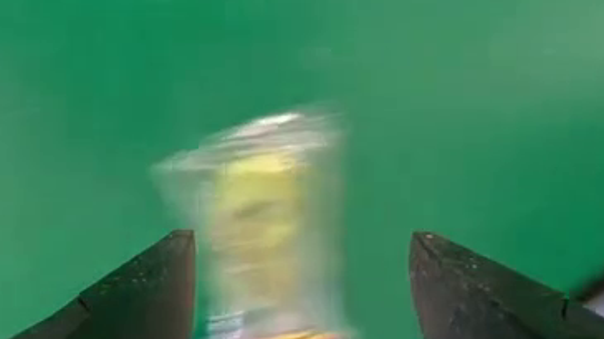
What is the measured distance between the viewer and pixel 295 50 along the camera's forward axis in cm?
12.3

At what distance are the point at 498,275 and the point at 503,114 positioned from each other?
0.257 feet

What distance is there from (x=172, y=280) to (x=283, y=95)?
5.9 cm

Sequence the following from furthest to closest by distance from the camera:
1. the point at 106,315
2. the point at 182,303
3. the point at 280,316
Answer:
the point at 280,316 → the point at 182,303 → the point at 106,315

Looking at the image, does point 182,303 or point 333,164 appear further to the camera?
point 333,164

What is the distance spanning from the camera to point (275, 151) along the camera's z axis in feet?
0.441

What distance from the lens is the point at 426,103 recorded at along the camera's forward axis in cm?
14.3

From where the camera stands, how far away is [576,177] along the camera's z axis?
17.9 centimetres

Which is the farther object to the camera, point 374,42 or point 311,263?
point 311,263

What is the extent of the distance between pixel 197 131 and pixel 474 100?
0.075 meters

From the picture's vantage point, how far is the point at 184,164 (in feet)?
0.419

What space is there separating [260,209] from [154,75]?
0.047 metres

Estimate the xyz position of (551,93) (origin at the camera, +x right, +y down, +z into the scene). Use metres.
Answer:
(0.070, -0.021, 0.156)

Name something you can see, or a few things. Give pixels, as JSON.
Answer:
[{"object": "clear-wrapped candy", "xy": [255, 263]}]

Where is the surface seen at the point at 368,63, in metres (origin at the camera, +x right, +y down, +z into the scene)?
(0.016, -0.026, 0.131)

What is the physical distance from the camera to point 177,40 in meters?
0.112

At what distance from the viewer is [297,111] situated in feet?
0.431

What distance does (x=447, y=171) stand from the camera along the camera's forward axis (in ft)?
0.520
